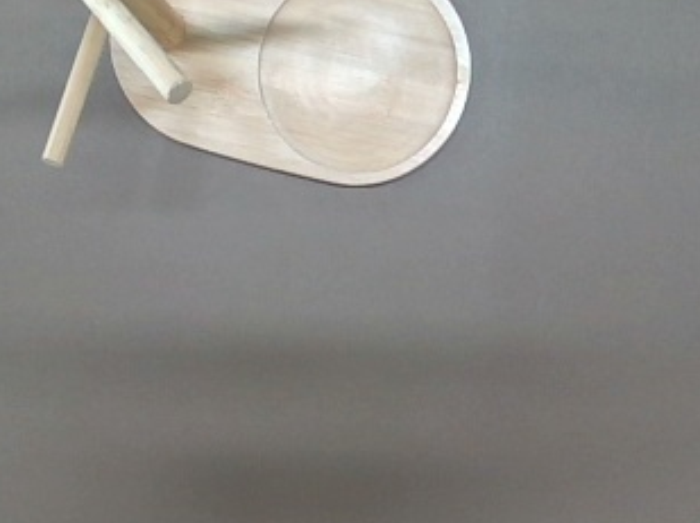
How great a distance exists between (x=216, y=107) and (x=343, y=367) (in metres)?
0.181

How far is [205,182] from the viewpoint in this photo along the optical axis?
0.551 meters

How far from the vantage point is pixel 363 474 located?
0.569 m

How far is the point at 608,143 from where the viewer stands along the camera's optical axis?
55.2 cm

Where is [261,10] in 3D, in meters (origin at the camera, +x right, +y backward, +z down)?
(-0.053, -0.538, -0.150)

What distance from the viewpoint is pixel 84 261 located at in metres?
0.554

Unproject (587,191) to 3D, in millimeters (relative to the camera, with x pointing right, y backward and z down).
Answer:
(147, -554, -43)

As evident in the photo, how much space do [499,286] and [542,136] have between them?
0.096 meters

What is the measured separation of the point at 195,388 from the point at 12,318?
0.126 meters

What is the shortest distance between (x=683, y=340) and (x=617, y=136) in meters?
0.136

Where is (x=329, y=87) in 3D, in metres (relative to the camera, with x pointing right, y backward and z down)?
(-0.013, -0.542, -0.105)

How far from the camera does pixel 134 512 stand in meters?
0.569

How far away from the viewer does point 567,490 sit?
571 millimetres

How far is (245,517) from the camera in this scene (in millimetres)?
570

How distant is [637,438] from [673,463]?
0.099ft

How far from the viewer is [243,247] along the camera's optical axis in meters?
0.555

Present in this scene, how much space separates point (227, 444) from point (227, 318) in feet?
0.276

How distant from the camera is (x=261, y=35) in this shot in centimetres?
54.0
